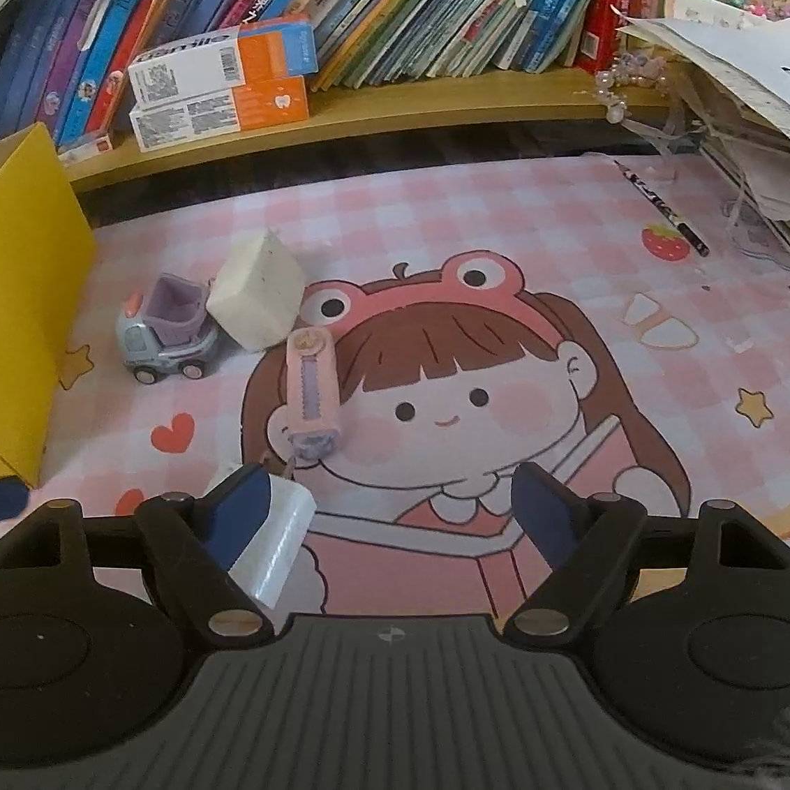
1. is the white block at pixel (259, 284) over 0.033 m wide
Yes.
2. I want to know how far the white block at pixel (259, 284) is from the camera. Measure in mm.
~258 mm.
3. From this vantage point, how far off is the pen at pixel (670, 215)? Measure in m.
~0.339 m.
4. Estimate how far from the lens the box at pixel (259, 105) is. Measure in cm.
~36.8 cm.
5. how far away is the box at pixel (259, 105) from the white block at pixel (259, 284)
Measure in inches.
~7.7 in.
